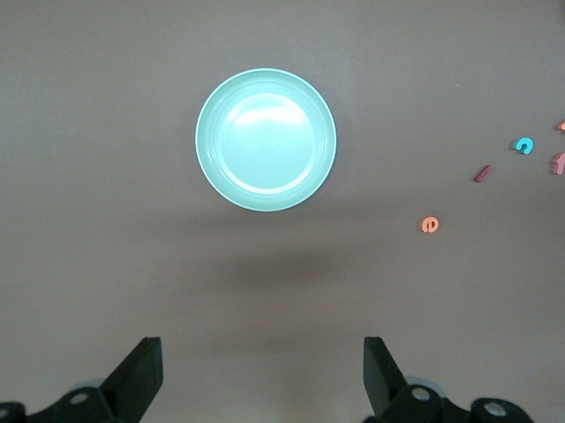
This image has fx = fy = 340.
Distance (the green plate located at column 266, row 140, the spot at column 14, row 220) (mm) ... 406
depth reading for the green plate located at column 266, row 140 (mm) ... 499
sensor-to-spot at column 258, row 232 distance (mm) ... 531
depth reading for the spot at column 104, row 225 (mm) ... 524
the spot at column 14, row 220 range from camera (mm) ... 521
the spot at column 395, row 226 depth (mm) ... 533
